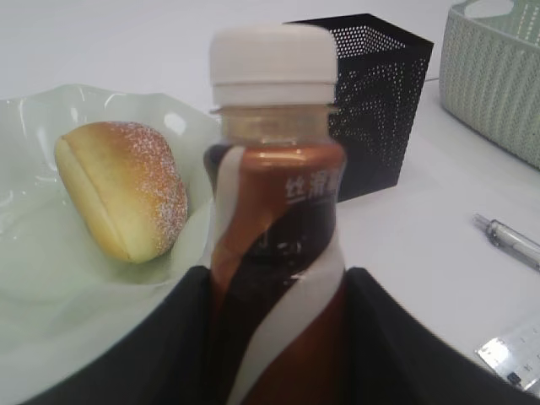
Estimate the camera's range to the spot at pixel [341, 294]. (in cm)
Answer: I'd say 10.0 centimetres.
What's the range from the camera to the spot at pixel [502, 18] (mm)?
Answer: Somewhere near 427 millimetres.
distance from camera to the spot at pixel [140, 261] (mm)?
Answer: Close to 225 millimetres.
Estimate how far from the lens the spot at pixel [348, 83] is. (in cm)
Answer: Close to 24.6 centimetres.
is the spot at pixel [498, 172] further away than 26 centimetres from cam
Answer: Yes
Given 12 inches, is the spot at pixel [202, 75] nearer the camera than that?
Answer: No
